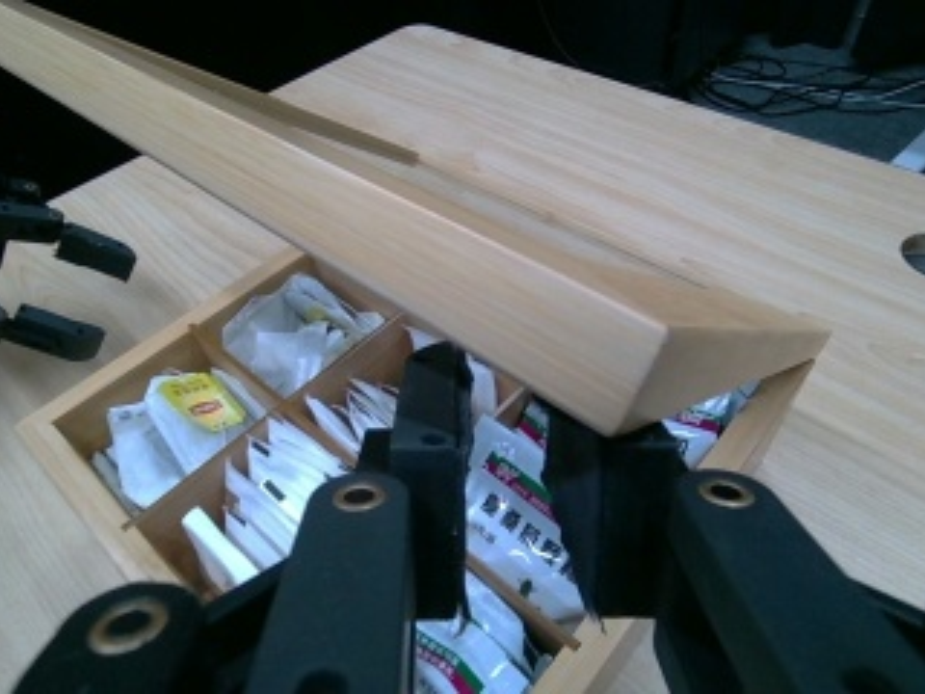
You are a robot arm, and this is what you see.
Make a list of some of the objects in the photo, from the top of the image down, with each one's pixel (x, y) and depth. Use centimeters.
- yellow tea bag packet: [198, 397], 26.7 cm
- white tea packet: [698, 429], 22.5 cm
- wooden tea box: [65, 432], 25.5 cm
- white tea packet: [148, 469], 24.9 cm
- white tea packet: [513, 530], 21.0 cm
- white tea packet: [241, 530], 21.9 cm
- white tea packet: [224, 565], 20.9 cm
- white tea packet: [489, 611], 19.2 cm

